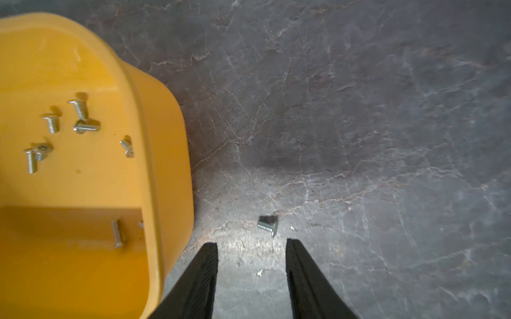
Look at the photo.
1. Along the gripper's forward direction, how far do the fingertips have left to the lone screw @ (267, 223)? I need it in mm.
It's 44 mm.
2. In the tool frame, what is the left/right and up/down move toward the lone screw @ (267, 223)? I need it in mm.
Move 12 mm right and 23 mm down.
